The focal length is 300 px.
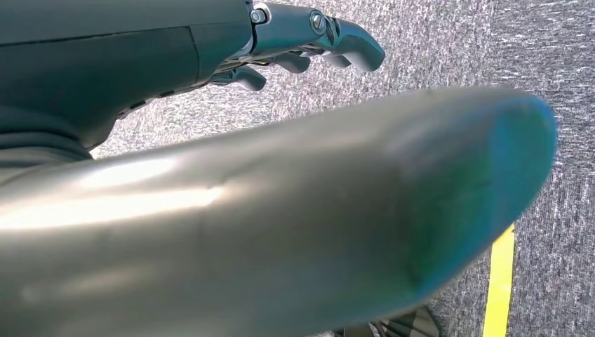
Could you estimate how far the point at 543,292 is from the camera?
406 mm

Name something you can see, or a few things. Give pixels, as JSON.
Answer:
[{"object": "grey carpet floor", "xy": [534, 42]}]
